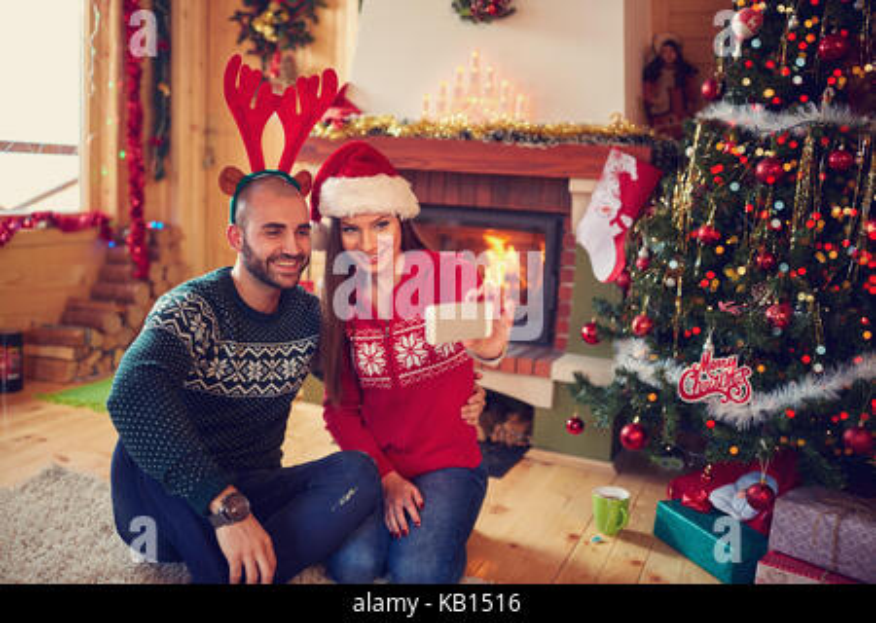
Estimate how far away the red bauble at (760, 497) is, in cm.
196.6
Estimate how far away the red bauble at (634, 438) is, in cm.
226.4
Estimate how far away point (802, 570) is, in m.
1.85
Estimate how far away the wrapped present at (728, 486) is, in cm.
219.5
